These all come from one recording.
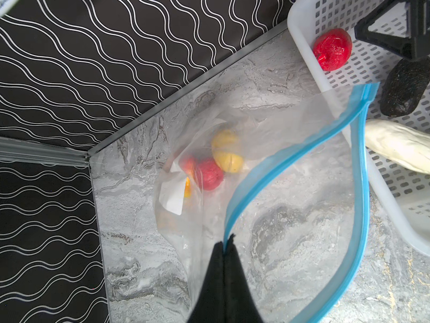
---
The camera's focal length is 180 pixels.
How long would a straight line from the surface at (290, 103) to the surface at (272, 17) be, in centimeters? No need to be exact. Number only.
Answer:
19
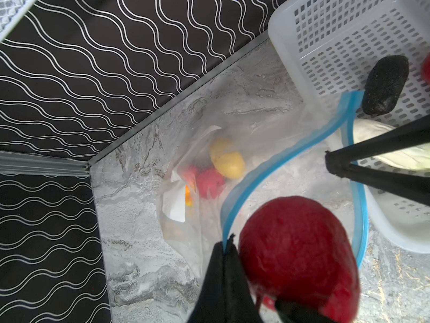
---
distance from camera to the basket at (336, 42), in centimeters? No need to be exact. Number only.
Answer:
31
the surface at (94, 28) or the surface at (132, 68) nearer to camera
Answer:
surface at (94, 28)
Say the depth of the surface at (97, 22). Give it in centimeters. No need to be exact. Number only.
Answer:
30
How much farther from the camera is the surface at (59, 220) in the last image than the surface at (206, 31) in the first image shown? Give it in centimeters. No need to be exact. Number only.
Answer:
16
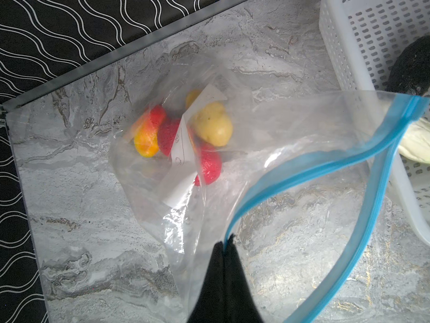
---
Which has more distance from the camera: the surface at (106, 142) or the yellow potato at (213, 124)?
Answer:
surface at (106, 142)
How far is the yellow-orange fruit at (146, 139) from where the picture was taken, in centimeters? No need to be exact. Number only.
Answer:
30
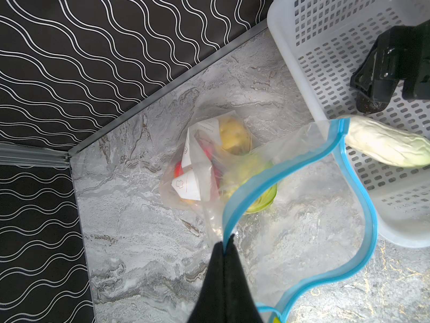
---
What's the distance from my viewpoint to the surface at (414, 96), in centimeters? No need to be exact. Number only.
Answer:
16
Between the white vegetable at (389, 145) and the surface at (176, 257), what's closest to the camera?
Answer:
white vegetable at (389, 145)
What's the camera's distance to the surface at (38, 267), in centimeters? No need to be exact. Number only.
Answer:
45
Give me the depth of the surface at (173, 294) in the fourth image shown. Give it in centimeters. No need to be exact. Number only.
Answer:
38
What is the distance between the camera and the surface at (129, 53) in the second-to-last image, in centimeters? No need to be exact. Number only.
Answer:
36
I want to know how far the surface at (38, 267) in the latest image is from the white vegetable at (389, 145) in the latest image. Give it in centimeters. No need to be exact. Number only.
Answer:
72
